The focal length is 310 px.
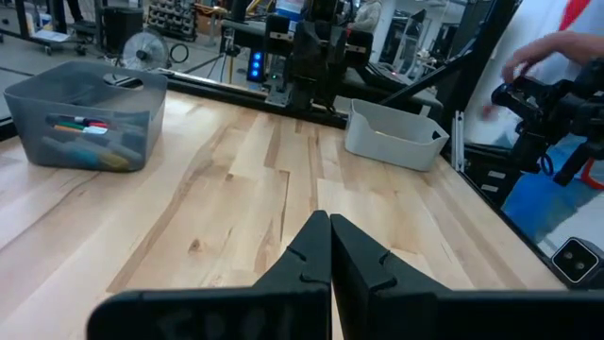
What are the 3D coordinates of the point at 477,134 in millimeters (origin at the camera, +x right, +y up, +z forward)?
(427, 95, 752)

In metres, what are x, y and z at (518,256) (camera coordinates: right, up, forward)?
(0.306, -0.119, 0.433)

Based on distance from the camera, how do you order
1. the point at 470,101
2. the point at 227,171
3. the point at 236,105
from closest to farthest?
the point at 227,171
the point at 236,105
the point at 470,101

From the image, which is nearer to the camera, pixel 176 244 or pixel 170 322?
pixel 170 322

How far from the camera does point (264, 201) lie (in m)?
0.399

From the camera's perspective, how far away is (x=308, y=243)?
80 millimetres

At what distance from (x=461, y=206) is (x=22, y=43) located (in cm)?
335.1

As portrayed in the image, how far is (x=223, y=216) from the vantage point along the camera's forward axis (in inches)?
14.13

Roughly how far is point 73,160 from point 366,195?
1.276ft

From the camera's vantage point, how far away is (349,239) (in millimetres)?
83

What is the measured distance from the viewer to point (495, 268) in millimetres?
394

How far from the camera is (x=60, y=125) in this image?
335 mm

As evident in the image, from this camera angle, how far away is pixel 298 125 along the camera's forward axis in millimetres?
627

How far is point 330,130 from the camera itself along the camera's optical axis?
2.108 ft

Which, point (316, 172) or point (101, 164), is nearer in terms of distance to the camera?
point (101, 164)

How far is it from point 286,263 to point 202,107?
0.564m

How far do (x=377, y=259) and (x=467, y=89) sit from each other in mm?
753

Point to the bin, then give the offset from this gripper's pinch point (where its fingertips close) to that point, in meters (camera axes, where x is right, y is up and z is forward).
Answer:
(86, 113), offset (-0.252, 0.084, 0.226)
